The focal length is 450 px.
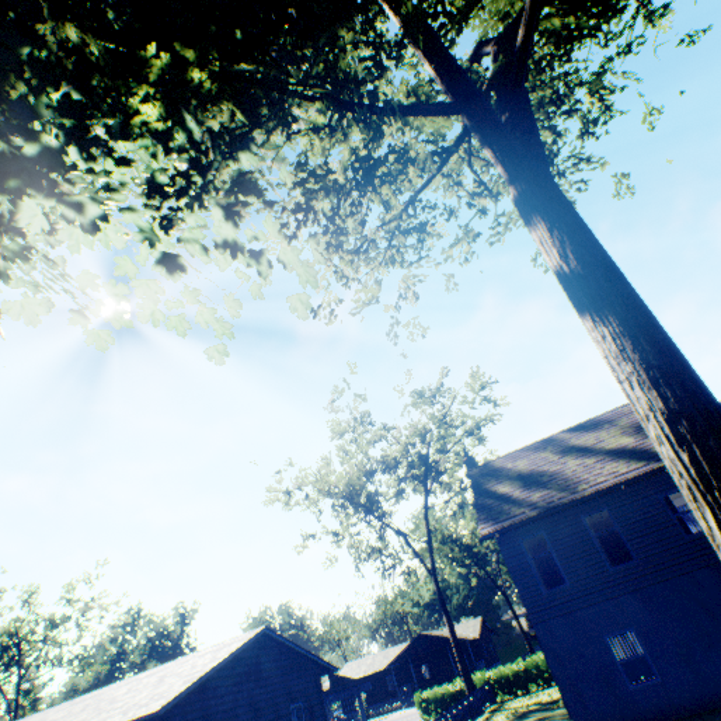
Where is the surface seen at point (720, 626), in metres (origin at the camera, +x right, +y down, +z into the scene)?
(11.55, 8.54, 13.90)

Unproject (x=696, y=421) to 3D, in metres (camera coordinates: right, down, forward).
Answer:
(2.23, 0.41, 2.92)

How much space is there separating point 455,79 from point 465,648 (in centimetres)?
6500

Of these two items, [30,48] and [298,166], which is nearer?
[298,166]

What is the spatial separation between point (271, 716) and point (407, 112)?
2294cm

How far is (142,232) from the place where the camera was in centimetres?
798

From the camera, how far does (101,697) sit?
1962 centimetres

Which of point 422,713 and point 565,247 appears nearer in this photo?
point 565,247

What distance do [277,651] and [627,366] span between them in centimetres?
2315

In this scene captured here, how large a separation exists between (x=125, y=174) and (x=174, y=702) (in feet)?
52.6

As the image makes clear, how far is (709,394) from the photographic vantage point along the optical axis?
3.03 meters

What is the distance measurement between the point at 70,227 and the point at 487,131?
710 centimetres

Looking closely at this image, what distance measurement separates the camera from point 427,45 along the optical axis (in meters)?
5.21

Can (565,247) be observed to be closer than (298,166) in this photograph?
Yes

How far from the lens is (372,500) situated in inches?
1192

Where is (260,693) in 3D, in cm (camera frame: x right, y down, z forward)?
(-426, 1426, 1874)

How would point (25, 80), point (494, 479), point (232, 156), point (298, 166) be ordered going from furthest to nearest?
point (494, 479), point (232, 156), point (25, 80), point (298, 166)

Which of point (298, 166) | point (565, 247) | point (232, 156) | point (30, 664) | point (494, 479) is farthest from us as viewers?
point (30, 664)

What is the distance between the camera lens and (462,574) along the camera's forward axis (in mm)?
76100

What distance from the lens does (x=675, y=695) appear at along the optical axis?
13.6 m

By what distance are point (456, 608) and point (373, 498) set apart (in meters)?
57.9

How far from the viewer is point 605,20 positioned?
27.5 feet

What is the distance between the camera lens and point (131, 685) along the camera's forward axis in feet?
64.4
